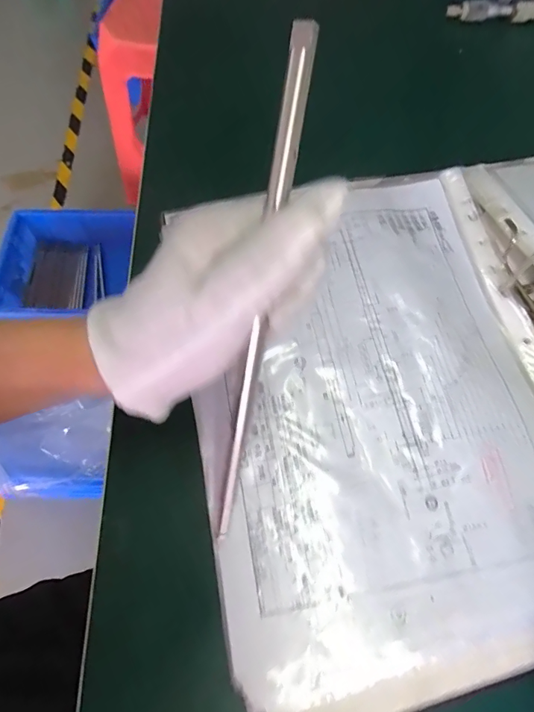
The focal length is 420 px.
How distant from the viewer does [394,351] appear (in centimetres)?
28.2

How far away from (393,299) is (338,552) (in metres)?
0.169

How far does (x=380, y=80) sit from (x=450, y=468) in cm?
63.9

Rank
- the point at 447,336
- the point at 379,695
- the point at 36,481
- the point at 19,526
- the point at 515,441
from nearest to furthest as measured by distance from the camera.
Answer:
the point at 379,695 < the point at 515,441 < the point at 447,336 < the point at 36,481 < the point at 19,526

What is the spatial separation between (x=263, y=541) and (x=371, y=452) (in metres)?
0.081

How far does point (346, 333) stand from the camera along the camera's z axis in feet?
0.941

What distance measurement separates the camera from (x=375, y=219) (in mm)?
324

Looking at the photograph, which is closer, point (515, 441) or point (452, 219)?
point (515, 441)

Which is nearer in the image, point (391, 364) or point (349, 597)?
point (349, 597)

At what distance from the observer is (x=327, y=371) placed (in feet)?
0.904

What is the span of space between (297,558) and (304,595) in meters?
0.017

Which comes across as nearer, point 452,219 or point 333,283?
point 333,283

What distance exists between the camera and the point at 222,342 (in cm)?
15.6

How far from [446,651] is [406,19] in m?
0.736

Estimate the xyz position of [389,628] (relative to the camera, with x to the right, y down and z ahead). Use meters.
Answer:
(0.063, 0.140, 0.218)

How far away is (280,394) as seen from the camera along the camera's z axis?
0.268m

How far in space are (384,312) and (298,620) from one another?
194 millimetres

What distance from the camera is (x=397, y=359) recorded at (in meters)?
0.280

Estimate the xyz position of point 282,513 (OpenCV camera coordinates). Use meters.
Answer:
(0.009, 0.089, 0.239)

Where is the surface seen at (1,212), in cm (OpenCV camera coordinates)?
(-72.9, -39.5, 116.2)

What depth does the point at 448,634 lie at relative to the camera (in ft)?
0.714

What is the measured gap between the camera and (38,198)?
1.251 m

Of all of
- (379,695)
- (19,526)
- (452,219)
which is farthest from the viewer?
(19,526)
